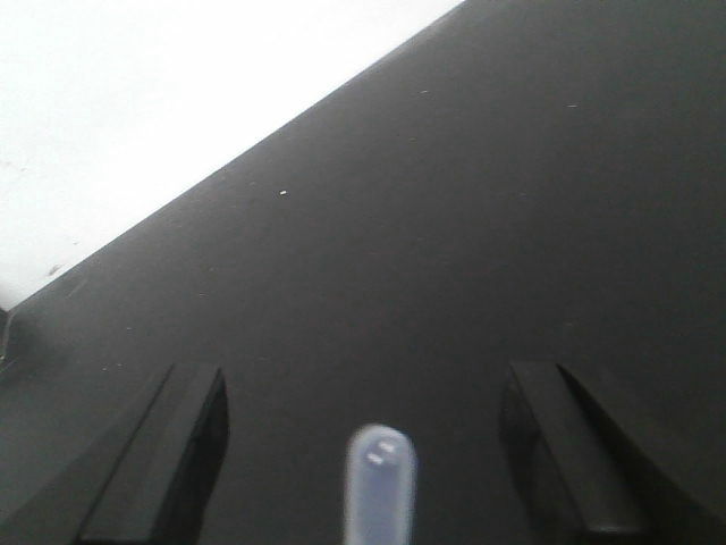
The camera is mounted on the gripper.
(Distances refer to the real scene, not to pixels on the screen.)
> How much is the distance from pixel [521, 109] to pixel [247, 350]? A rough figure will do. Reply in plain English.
In the real scene, pixel [521, 109] and pixel [247, 350] are separated by 0.25 m, point to point.
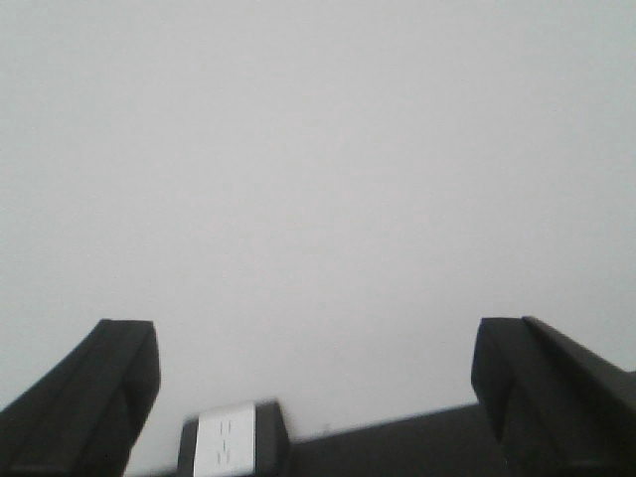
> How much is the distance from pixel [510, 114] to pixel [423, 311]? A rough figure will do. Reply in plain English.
In the real scene, pixel [510, 114] and pixel [423, 311] are separated by 0.32 m, point to point.
